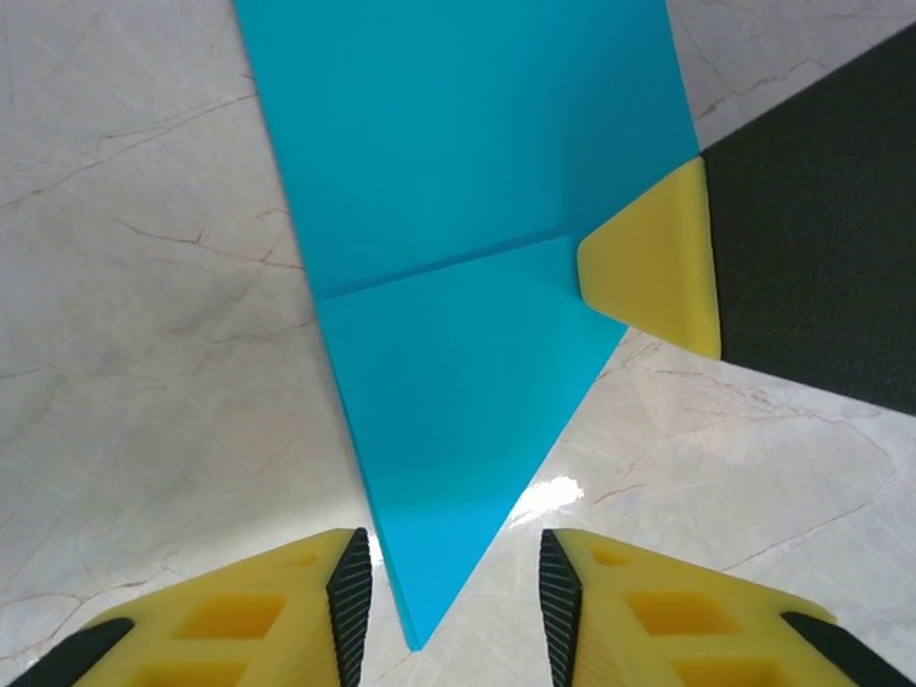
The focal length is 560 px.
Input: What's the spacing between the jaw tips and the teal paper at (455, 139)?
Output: roughly 99 millimetres
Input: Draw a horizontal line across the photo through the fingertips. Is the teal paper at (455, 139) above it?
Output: yes
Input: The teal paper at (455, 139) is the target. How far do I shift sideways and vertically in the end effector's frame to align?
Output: right 1 millimetre and up 57 millimetres
